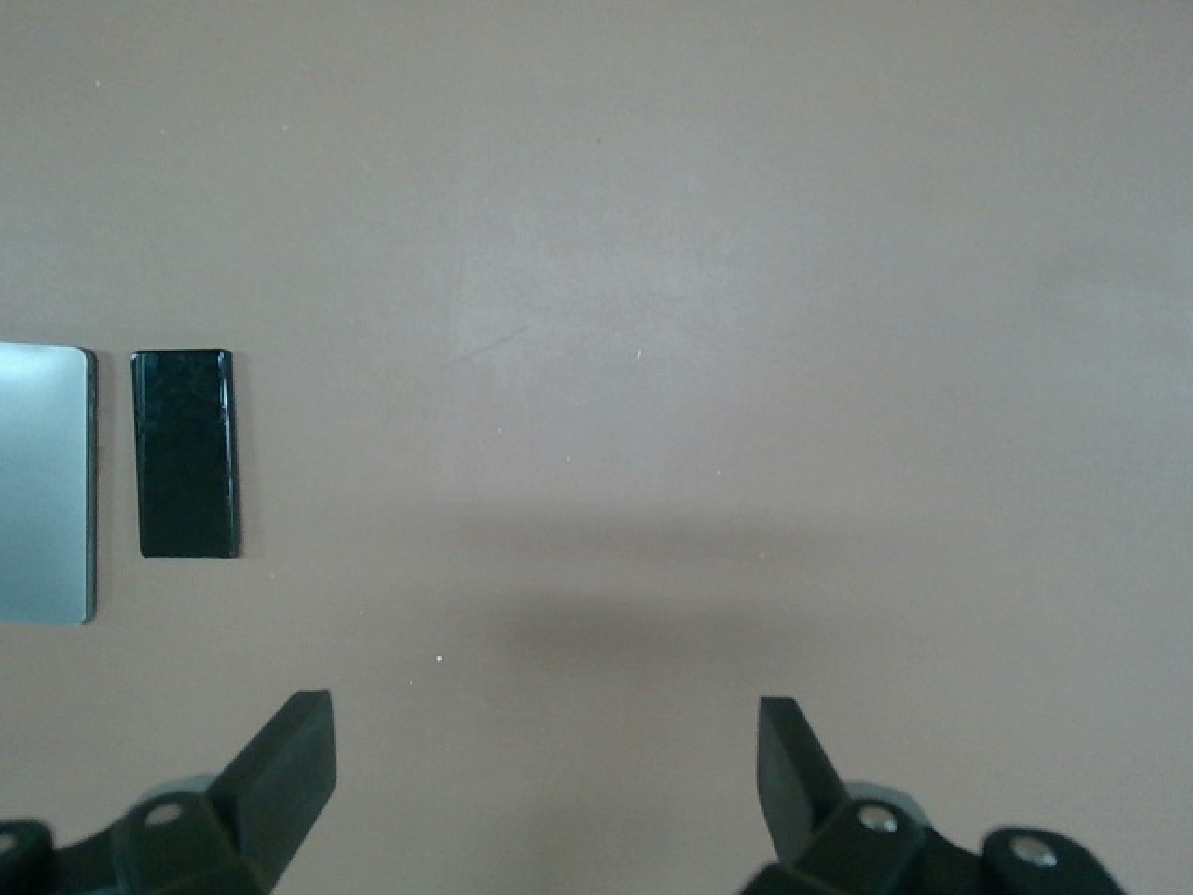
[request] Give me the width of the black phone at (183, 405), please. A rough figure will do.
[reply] Just about 7 centimetres.
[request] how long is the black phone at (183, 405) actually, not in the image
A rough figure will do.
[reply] Probably 15 centimetres.
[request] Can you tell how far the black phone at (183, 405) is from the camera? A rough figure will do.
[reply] I'd say 53 centimetres.
